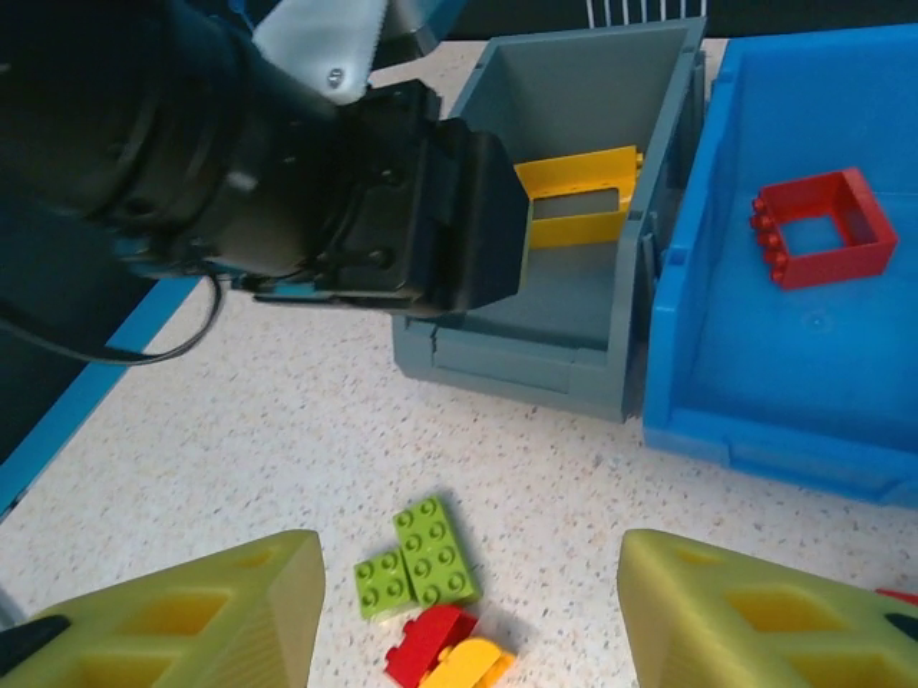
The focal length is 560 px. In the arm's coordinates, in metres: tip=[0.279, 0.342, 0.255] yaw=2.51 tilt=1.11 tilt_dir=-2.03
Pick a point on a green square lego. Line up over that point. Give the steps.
Green square lego: at (438, 569)
Where the gripper would land: (620, 683)
Offset right in the picture ~ -0.091 m
Offset up in the picture ~ 0.058 m
Picture right, in the arm's axes = (cos(yaw), sin(yaw)) = (cos(2.51), sin(2.51)) = (-0.807, 0.590)
Picture up, in the arm's axes = (-sin(yaw), cos(yaw)) = (-0.590, -0.807)
Move = offset right * picture right + offset up * picture up = -0.091 * (-0.807, 0.590) + 0.058 * (-0.590, -0.807) = (0.039, -0.100) m
Target = tip + move = (0.279, 0.342) + (0.039, -0.100) = (0.318, 0.242) m
Length of the move = sqrt(0.039**2 + (-0.100)**2) = 0.107 m
Lined up to begin with (within 0.02 m)? 0.107 >= 0.02, so no
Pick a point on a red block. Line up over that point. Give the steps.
Red block: at (441, 627)
Where the gripper would land: (620, 683)
Offset right in the picture ~ -0.085 m
Offset up in the picture ~ 0.026 m
Picture right, in the arm's axes = (cos(yaw), sin(yaw)) = (cos(2.51), sin(2.51)) = (-0.807, 0.590)
Picture up, in the arm's axes = (-sin(yaw), cos(yaw)) = (-0.590, -0.807)
Move = offset right * picture right + offset up * picture up = -0.085 * (-0.807, 0.590) + 0.026 * (-0.590, -0.807) = (0.053, -0.071) m
Target = tip + move = (0.279, 0.342) + (0.053, -0.071) = (0.332, 0.271) m
Length of the move = sqrt(0.053**2 + (-0.071)**2) = 0.089 m
Lined up to begin with (within 0.02 m)? 0.089 >= 0.02, so no
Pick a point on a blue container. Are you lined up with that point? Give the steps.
Blue container: at (785, 386)
Where the gripper would land: (620, 683)
Offset right in the picture ~ 0.119 m
Offset up in the picture ~ 0.147 m
Picture right, in the arm's axes = (cos(yaw), sin(yaw)) = (cos(2.51), sin(2.51)) = (-0.807, 0.590)
Picture up, in the arm's axes = (-sin(yaw), cos(yaw)) = (-0.590, -0.807)
Move = offset right * picture right + offset up * picture up = 0.119 * (-0.807, 0.590) + 0.147 * (-0.590, -0.807) = (-0.183, -0.048) m
Target = tip + move = (0.279, 0.342) + (-0.183, -0.048) = (0.096, 0.294) m
Length of the move = sqrt((-0.183)**2 + (-0.048)**2) = 0.189 m
Lined up (within 0.02 m)? 0.189 >= 0.02, so no
